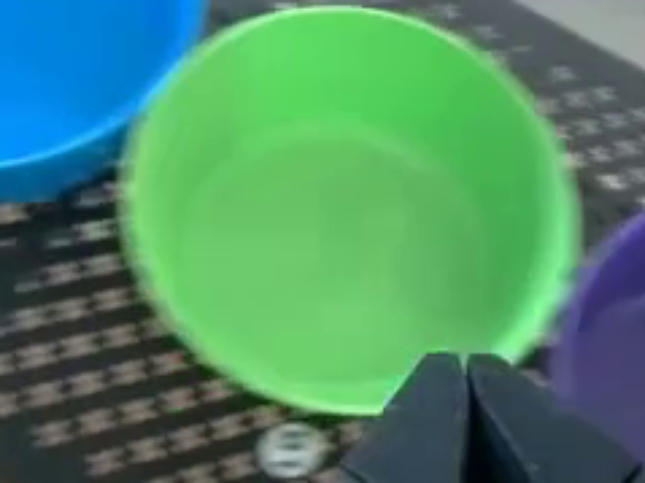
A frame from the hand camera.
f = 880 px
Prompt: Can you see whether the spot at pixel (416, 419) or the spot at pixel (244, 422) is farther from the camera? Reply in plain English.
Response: That would be the spot at pixel (244, 422).

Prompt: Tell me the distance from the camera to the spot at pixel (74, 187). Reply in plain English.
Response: It's about 27.3 centimetres away.

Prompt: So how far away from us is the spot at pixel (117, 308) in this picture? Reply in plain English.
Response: 26.0 centimetres, roughly.

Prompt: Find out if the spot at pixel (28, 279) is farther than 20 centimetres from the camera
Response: Yes.

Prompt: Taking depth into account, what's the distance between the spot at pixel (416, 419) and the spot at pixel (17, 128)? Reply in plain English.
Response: The distance is about 22.6 centimetres.

